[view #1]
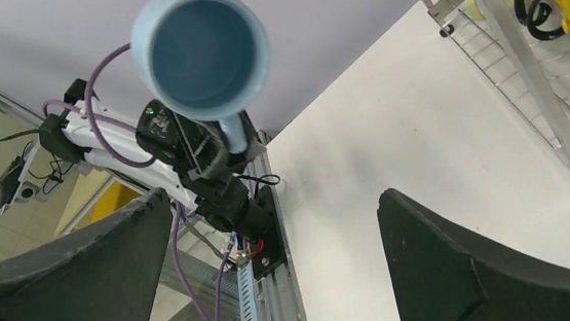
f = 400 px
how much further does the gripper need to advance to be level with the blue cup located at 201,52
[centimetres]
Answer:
18.1 centimeters
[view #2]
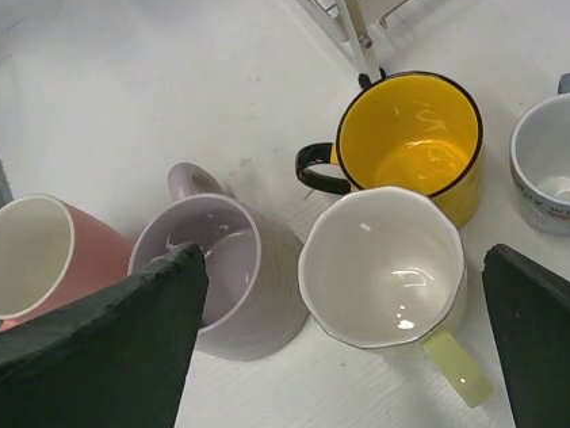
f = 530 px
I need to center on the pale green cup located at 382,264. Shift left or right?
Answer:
right
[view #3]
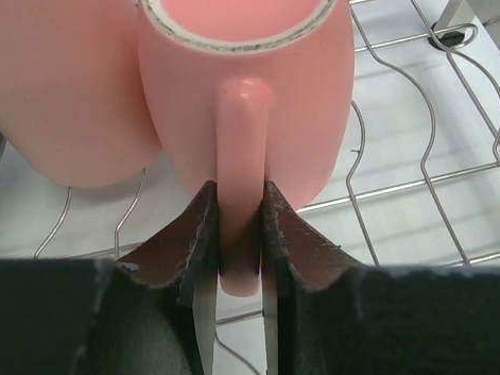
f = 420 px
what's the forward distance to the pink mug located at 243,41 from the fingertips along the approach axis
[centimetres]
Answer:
1.1 centimeters
